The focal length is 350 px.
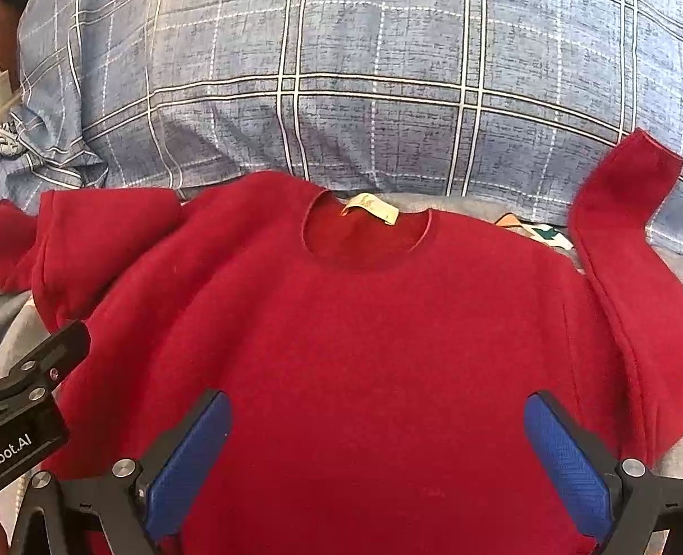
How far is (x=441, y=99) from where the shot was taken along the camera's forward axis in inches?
9.88

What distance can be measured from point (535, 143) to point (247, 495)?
1.061 feet

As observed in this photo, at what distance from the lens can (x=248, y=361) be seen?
6.77 inches

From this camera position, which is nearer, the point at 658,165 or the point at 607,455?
the point at 607,455

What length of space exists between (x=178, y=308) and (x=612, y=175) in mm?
367

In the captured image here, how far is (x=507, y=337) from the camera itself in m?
0.178

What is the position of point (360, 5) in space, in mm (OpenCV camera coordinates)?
(10, -226, 223)

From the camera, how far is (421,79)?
9.66 inches

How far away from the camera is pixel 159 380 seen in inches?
6.37

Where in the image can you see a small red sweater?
(371, 345)

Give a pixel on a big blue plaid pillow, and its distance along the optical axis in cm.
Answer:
(399, 64), 24.3 cm

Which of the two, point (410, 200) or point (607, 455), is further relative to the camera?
point (410, 200)

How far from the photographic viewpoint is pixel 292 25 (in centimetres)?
23.8

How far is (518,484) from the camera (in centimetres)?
12.3

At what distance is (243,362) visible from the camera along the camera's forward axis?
0.171 m

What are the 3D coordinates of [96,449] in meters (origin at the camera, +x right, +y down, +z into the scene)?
(-0.133, 0.089, 0.133)

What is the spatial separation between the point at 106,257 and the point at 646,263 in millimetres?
434

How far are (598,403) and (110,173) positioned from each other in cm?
49.6

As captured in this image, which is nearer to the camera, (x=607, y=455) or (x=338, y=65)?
(x=607, y=455)
